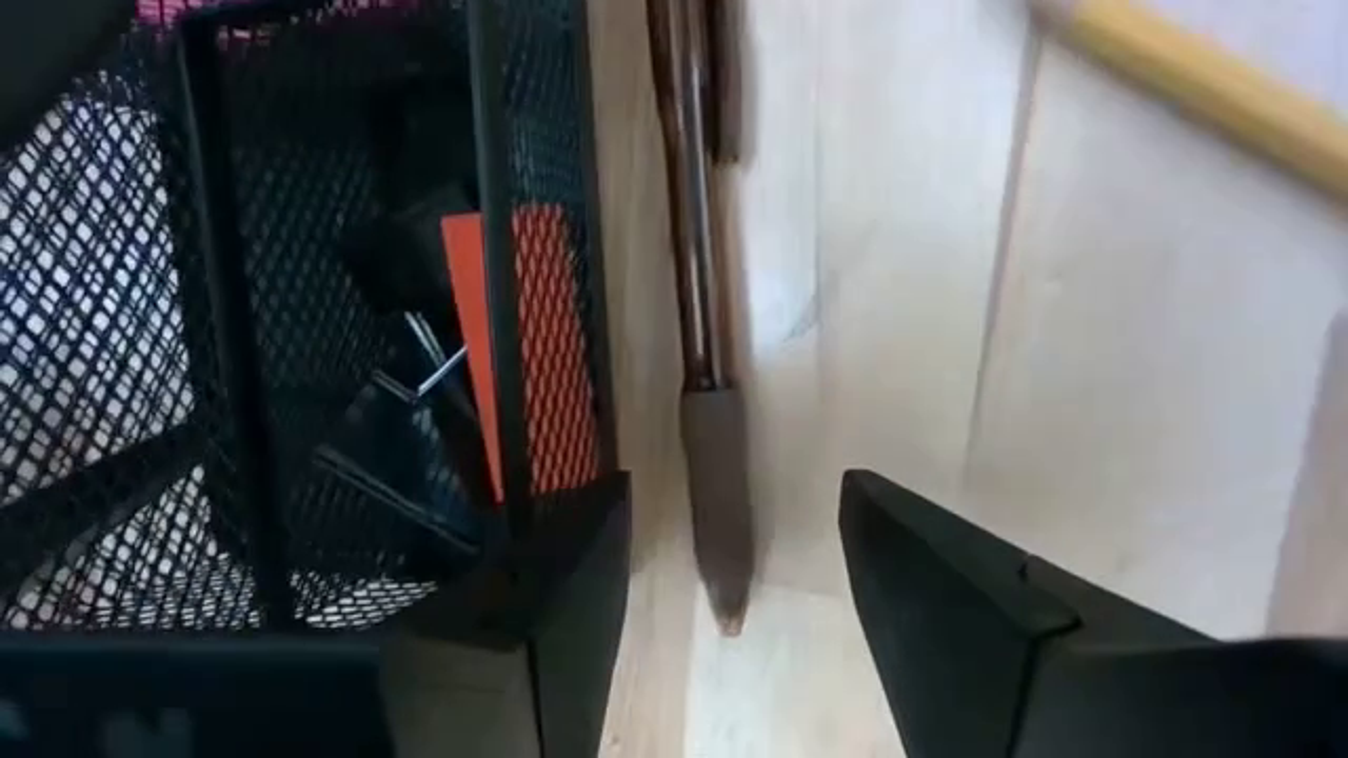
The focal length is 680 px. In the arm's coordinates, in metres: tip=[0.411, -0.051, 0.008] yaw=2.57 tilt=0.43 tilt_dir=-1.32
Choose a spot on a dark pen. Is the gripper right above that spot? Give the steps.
Dark pen: at (706, 422)
Going straight down, the gripper lands at: (756, 491)
Offset right in the image ≈ -0.008 m
Offset up in the image ≈ 0.013 m
Image right, in the arm's axes = (cos(yaw), sin(yaw)) = (cos(2.57), sin(2.57)) = (-0.841, 0.541)
Image up, in the arm's axes = (-sin(yaw), cos(yaw)) = (-0.541, -0.841)
Move = offset right × image right + offset up × image up = -0.008 × (-0.841, 0.541) + 0.013 × (-0.541, -0.841) = (0.000, -0.015) m
New position = tip + move = (0.411, -0.051) + (0.000, -0.015) = (0.411, -0.066) m
Distance to move = √(0.000² + (-0.015)²) = 0.015 m
Lined up (within 0.02 m)? 0.015 < 0.02, so yes
